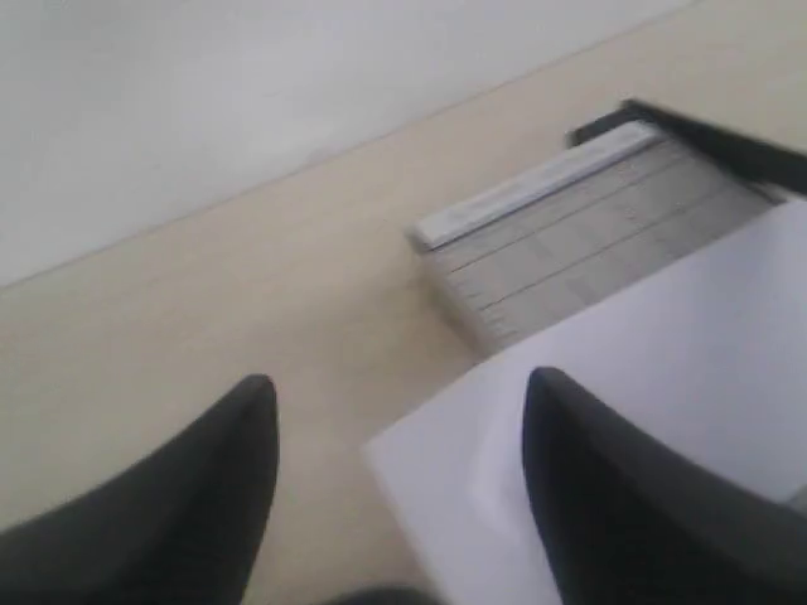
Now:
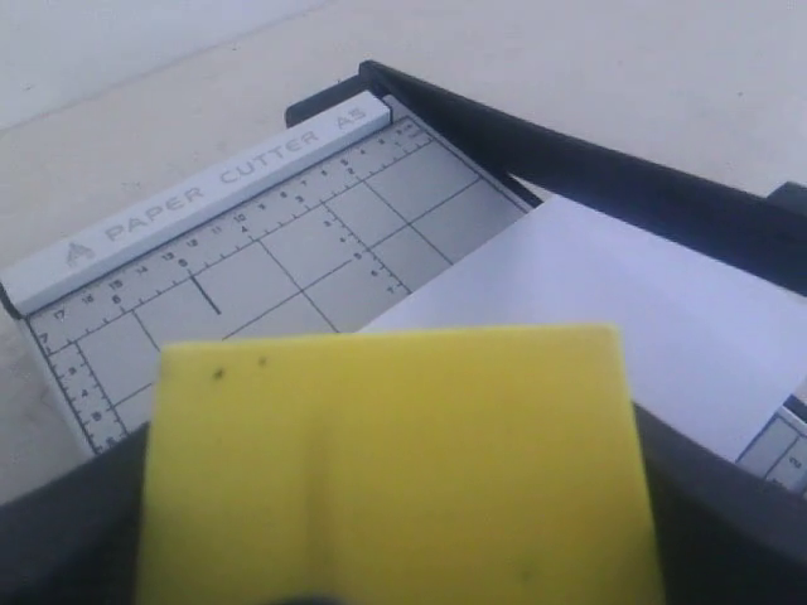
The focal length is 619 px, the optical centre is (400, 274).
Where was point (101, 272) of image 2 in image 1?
[470, 229]
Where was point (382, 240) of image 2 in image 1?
[660, 220]
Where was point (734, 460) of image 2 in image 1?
out of view
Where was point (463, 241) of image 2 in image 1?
[722, 224]
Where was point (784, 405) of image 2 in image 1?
out of view
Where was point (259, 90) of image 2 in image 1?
[535, 121]
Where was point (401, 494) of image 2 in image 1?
moved
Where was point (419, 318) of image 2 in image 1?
[693, 270]
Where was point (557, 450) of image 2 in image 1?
out of view
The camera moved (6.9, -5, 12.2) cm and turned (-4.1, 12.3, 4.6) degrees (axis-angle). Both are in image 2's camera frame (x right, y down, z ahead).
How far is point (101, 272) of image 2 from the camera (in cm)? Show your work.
Same point in image 1: (470, 229)
Lens distortion: small
Without the rotation = (470, 229) rotated by (4.1, -12.3, -4.6) degrees = (331, 184)
Shift in x = 331 - 101 = 230 px
Pixels from centre = 331 - 400 = -69 px
Depth = (focal length * move right - pixels from centre * move ahead) / shift = (619 * 6.9 - (-69) * 12.2) / 230 = (4271.1 - (-841.8)) / 230 = 5112.9 / 230 = 22.2 cm
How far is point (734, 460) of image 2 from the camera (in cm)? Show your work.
Same point in image 1: out of view, so can't triangulate
Depth ≈ 18.8 cm
